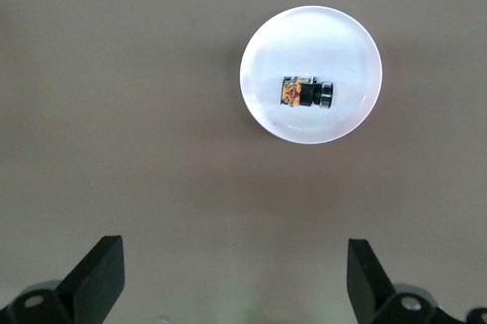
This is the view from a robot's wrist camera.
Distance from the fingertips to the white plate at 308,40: 0.374 meters.
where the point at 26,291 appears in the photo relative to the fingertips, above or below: Below.
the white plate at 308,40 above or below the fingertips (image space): Above.
